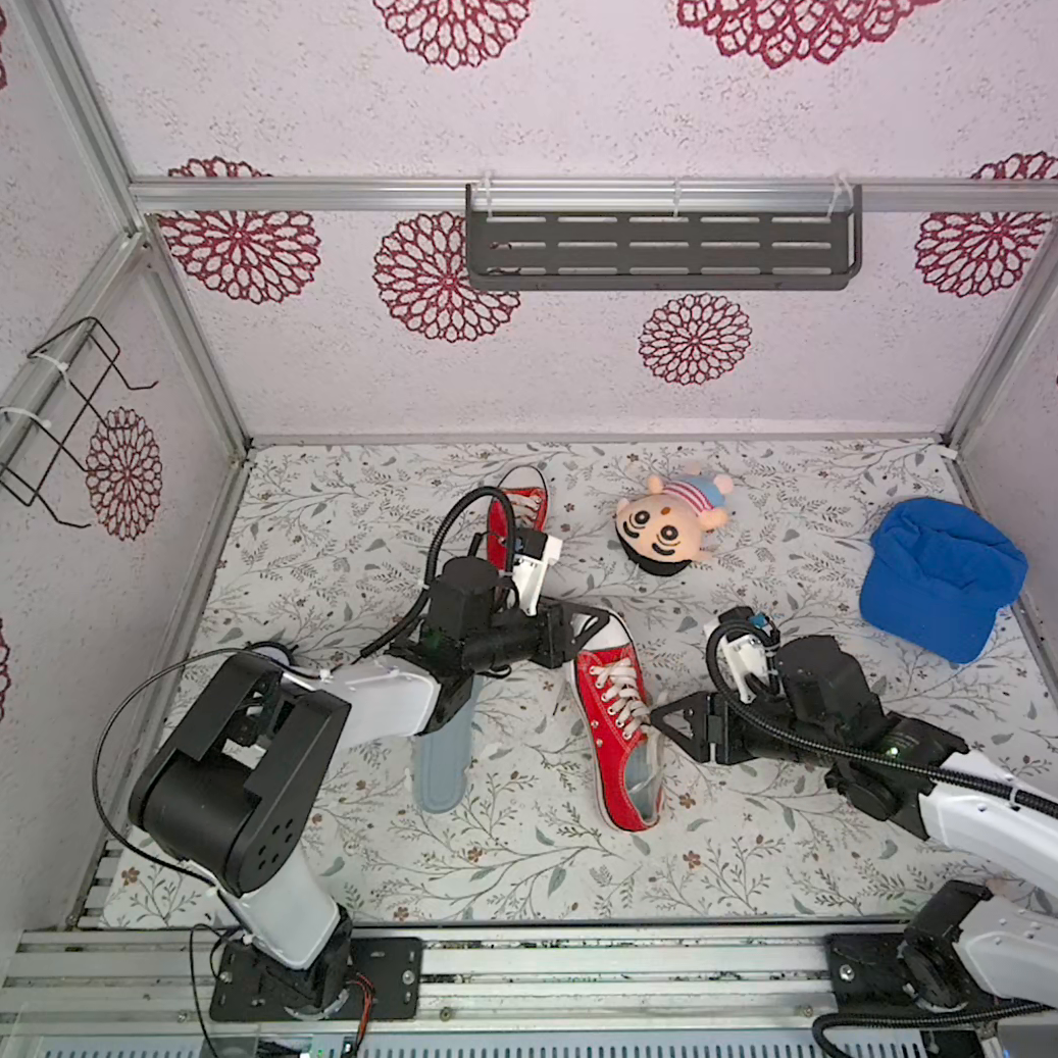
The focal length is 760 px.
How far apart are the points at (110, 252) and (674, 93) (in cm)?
70.4
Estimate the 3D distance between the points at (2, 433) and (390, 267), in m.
0.51
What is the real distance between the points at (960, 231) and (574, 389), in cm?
58.0
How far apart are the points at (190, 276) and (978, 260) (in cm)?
108.7
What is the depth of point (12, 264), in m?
0.77
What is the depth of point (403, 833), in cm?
84.7
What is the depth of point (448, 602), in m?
0.72
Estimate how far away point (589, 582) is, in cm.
106.8
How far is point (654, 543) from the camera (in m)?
1.02
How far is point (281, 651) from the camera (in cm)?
95.5
